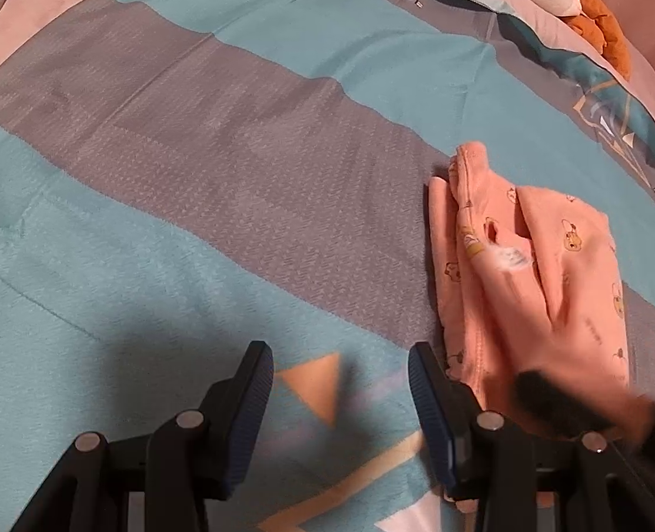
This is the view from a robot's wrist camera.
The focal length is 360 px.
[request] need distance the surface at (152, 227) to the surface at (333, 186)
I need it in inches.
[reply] 4.2
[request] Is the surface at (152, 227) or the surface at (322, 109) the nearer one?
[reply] surface at (152, 227)
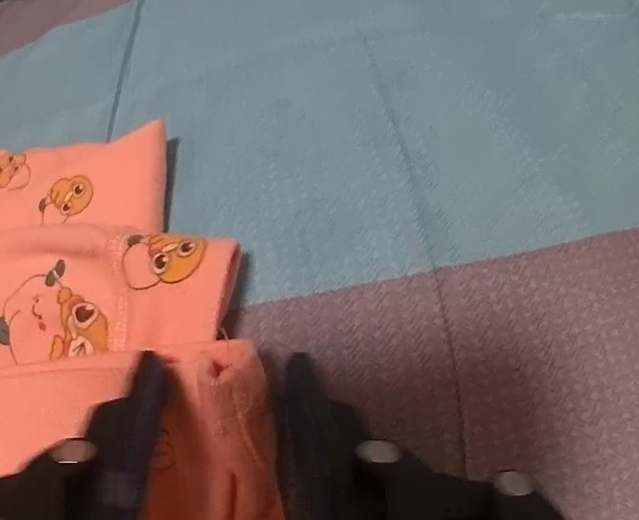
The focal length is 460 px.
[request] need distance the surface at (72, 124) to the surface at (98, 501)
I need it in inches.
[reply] 8.0
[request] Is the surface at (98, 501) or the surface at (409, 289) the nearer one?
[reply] surface at (98, 501)
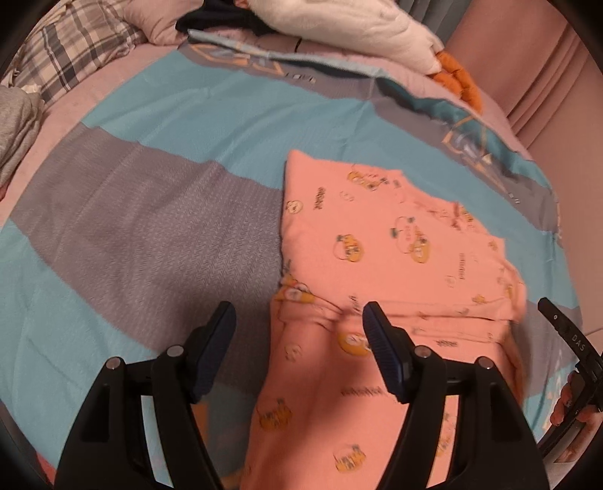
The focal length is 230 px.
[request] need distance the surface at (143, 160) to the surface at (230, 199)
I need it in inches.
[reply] 4.5
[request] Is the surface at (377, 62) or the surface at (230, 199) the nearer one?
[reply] surface at (230, 199)
